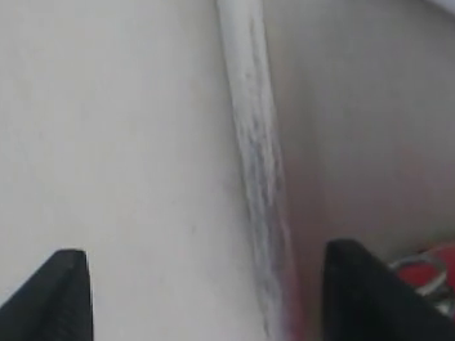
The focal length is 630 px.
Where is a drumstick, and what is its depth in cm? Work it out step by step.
Pixel: (246, 102)
Opposite edges: (230, 91), (271, 86)
Size in pixels = √((271 - 230)² + (91 - 86)²) = 41 px
Actual size ≈ 1.4 cm
Depth = focal length · actual size / size in pixels = 630 · 1.4 / 41 = 21.5 cm
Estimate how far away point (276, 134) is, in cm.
21.8
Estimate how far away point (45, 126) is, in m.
0.223
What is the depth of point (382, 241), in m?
0.227
